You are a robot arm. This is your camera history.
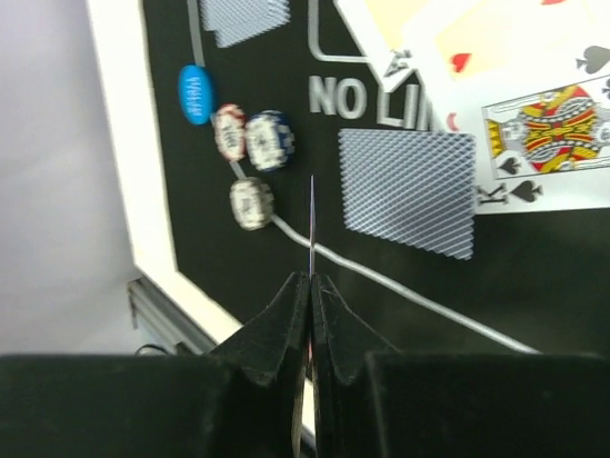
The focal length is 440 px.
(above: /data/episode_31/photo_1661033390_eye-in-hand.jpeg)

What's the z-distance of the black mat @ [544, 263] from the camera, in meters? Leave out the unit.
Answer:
0.185
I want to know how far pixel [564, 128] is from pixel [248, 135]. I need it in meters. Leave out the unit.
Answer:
0.209
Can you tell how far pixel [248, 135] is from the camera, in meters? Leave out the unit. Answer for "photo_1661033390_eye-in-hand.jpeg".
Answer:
0.317
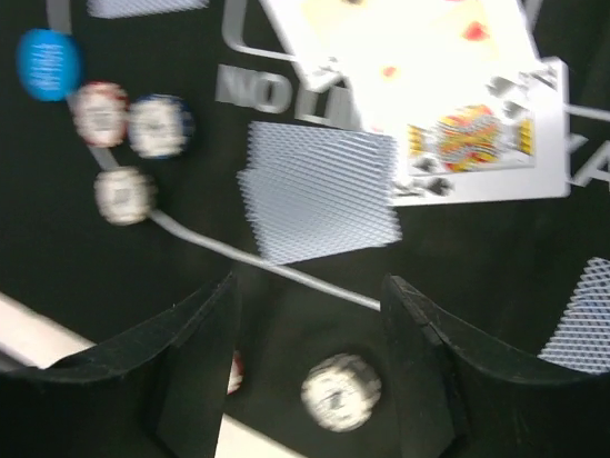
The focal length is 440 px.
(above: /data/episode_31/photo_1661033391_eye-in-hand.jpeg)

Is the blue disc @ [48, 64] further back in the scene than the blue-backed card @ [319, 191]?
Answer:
yes
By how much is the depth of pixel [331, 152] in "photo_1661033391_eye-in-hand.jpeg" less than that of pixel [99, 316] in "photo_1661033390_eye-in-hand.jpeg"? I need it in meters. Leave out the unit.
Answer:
0.485
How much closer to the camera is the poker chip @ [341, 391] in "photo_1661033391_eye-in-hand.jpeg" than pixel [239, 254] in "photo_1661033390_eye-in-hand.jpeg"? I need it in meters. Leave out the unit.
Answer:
0.156
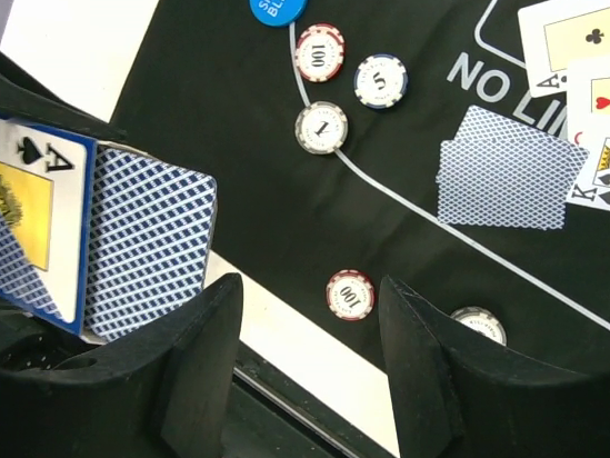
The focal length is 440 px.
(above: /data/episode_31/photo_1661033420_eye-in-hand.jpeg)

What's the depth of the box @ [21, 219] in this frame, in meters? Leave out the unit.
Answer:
0.147
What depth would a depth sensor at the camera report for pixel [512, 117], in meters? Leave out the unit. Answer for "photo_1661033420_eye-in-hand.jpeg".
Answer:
0.307
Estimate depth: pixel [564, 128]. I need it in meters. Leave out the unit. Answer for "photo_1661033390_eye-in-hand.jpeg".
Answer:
0.165
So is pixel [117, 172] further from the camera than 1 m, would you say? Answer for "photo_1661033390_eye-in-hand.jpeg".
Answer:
no
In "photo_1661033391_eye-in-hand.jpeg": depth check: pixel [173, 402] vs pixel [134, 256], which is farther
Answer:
pixel [134, 256]
